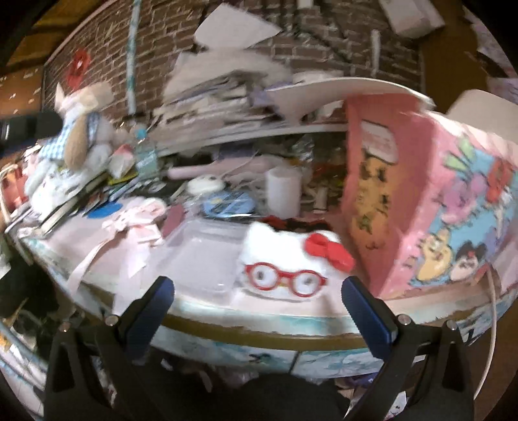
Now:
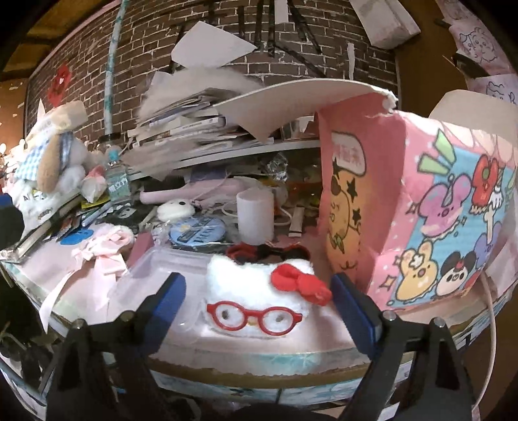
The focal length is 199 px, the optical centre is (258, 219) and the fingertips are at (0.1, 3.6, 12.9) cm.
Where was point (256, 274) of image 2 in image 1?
[291, 240]
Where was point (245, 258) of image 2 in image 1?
[278, 228]
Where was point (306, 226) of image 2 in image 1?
[329, 205]
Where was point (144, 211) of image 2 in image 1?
[173, 186]
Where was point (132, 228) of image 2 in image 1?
[164, 200]
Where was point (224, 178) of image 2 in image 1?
[252, 156]
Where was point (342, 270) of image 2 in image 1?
[367, 250]
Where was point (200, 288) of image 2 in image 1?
[234, 255]
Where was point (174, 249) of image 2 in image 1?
[208, 219]
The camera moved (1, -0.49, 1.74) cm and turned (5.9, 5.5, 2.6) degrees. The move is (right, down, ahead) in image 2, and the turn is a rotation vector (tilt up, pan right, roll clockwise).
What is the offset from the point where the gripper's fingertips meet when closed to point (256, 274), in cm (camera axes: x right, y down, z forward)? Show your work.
In image 1: (291, 240)
Lens distortion: too large to triangulate
Estimated depth ≈ 10.7 cm
Right of the camera = (x - centre x) * depth / focal length = (256 - 258) * 10.7 / 199 = -0.1 cm
Down from the camera = (y - centre y) * depth / focal length = (274 - 219) * 10.7 / 199 = 3.0 cm
From the fingertips = (right, down, depth) - fingertips = (-0.1, 3.0, 10.7) - (0.1, 3.6, 12.9) = (-0.2, -0.6, -2.2) cm
Between the fingers? maybe
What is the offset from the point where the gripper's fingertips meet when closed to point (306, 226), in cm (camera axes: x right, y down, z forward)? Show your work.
In image 1: (329, 205)
Lens distortion: small
Corrected for the turn = (329, 205) rotated by (-5.9, -5.5, -2.6) degrees = (308, 223)
Shift in y = 223 - 226 = -3 px, too small to triangulate
Estimated depth ≈ 24.6 cm
Right of the camera = (x - centre x) * depth / focal length = (306 - 258) * 24.6 / 199 = 5.9 cm
Down from the camera = (y - centre y) * depth / focal length = (226 - 219) * 24.6 / 199 = 0.9 cm
From the fingertips = (right, down, depth) - fingertips = (5.9, 0.9, 24.6) - (0.1, 3.6, 12.9) = (5.8, -2.7, 11.7) cm
Between the fingers? no
